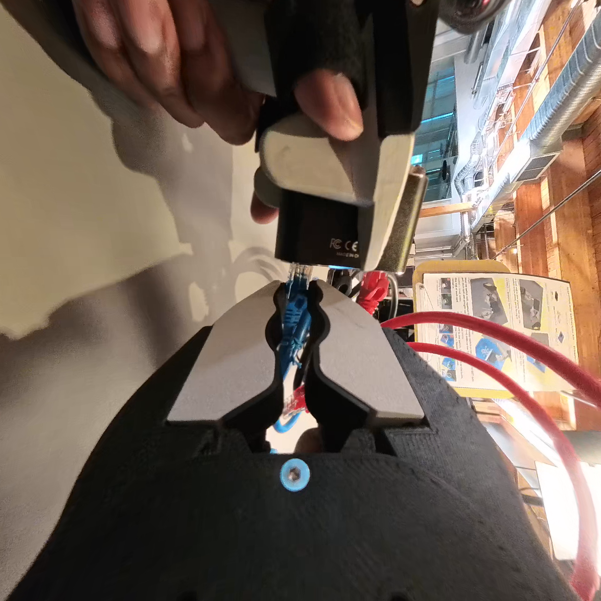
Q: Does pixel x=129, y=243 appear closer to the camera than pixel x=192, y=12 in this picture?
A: no
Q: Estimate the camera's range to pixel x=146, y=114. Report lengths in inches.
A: about 5.1 inches
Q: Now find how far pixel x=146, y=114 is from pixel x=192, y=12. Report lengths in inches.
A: about 2.4 inches
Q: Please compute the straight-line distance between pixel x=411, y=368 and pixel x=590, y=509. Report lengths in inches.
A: about 4.1 inches
